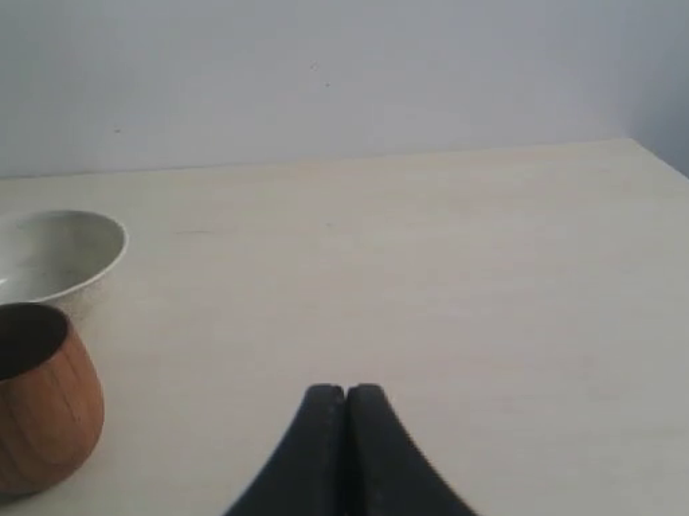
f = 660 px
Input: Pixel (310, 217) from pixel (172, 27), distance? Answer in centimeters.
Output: around 21.3 cm
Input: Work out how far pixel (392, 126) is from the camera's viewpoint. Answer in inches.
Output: around 26.9 in
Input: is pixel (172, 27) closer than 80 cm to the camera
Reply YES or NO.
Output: YES
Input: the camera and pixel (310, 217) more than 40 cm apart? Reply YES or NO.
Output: YES
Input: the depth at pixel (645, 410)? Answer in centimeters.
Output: around 38.1 cm
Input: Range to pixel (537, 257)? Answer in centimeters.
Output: around 52.8 cm
